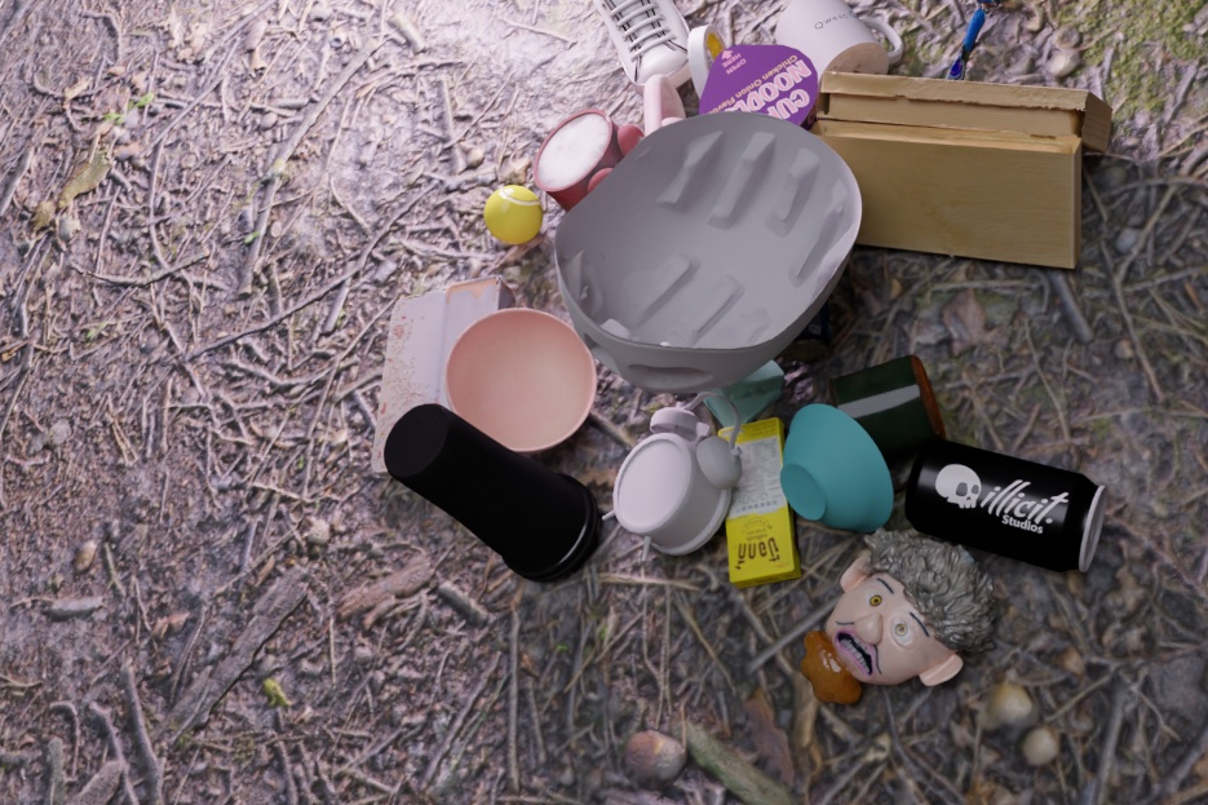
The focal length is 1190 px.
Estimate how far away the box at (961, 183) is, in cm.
110.3
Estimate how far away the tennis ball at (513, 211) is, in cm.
131.6
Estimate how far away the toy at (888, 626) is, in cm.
96.4
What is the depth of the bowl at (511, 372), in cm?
118.6
